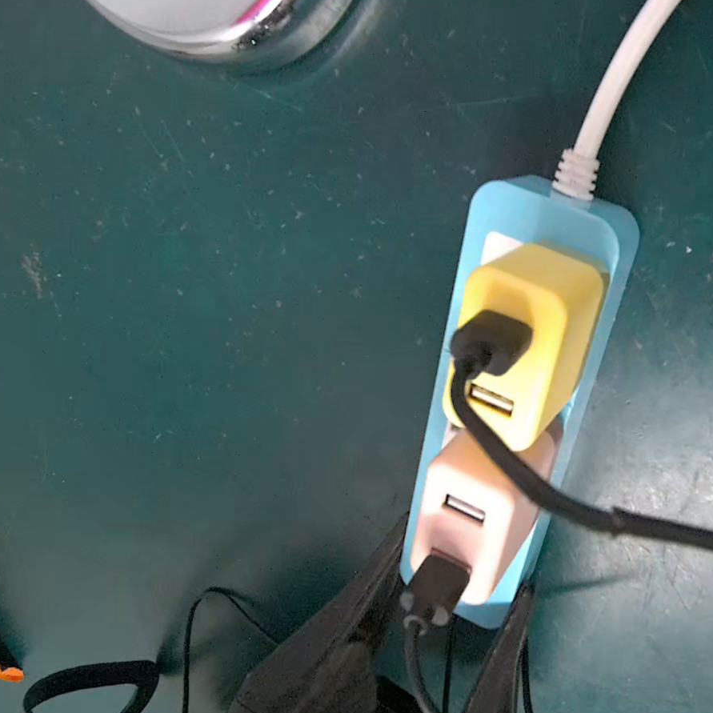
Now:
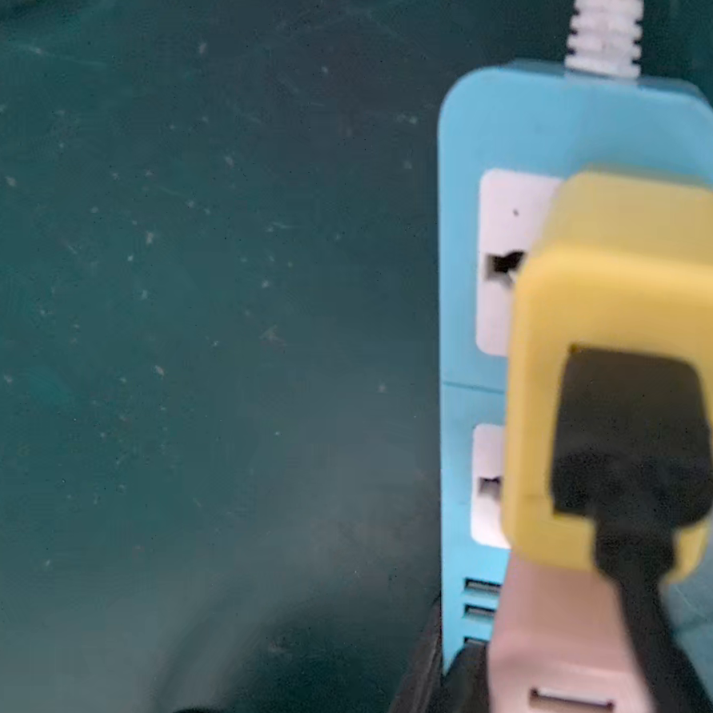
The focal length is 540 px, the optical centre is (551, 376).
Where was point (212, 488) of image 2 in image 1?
[288, 397]
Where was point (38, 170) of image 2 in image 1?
[245, 162]
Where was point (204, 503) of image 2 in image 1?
[279, 408]
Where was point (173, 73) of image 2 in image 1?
[340, 121]
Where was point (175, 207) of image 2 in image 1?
[319, 199]
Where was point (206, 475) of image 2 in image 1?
[287, 386]
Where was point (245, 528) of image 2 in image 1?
[302, 433]
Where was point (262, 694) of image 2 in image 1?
[276, 583]
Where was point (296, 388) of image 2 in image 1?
[363, 332]
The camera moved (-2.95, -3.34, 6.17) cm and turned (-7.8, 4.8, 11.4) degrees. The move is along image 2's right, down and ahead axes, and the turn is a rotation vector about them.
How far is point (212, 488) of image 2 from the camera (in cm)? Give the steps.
Same point in image 1: (288, 397)
Lens distortion: small, but non-square pixels can throw off triangulation
Estimated depth ≈ 18.3 cm
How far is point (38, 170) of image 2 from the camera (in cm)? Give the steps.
Same point in image 1: (245, 162)
Lens distortion: small, but non-square pixels can throw off triangulation
Estimated depth ≈ 14.0 cm
